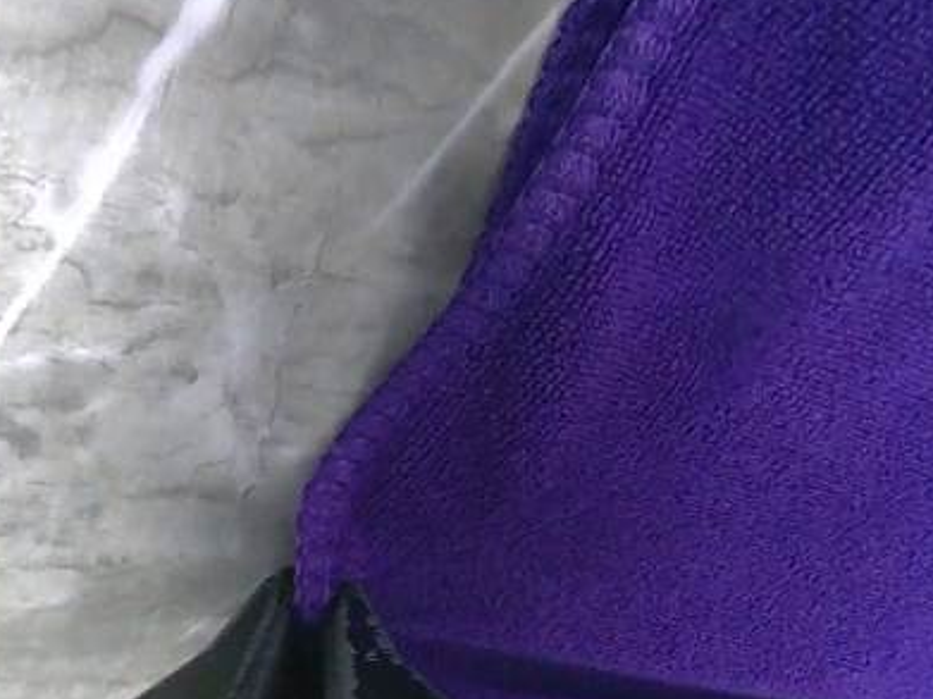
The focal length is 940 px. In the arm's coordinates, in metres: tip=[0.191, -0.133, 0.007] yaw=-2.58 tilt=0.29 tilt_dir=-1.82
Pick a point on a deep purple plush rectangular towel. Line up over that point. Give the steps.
Deep purple plush rectangular towel: at (781, 337)
Going straight down, the gripper lands at: (310, 596)
Gap right in the image ≈ 0.066 m
Gap up in the image ≈ 0.043 m
Image right, in the arm's axes = (cos(yaw), sin(yaw)) = (cos(-2.58), sin(-2.58)) = (-0.846, -0.533)
Image up, in the arm's axes = (-sin(yaw), cos(yaw)) = (0.533, -0.846)
Move = gap right × image right + gap up × image up = 0.066 × (-0.846, -0.533) + 0.043 × (0.533, -0.846) = (-0.033, -0.072) m
New position = tip + move = (0.191, -0.133) + (-0.033, -0.072) = (0.158, -0.205) m
Length of the move = √((-0.033)² + (-0.072)²) = 0.079 m
Lined up already (within 0.02 m)? 0.079 ≥ 0.02, so no
